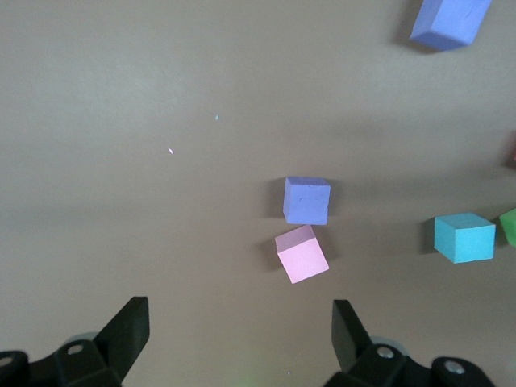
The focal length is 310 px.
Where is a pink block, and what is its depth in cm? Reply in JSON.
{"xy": [301, 257], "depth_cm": 48.0}
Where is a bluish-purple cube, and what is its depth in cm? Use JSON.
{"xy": [307, 193], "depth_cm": 45.2}
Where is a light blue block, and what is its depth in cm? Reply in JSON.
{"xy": [464, 235], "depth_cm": 47.7}
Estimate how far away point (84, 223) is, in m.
0.516
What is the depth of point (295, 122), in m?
0.481
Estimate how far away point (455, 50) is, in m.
0.458
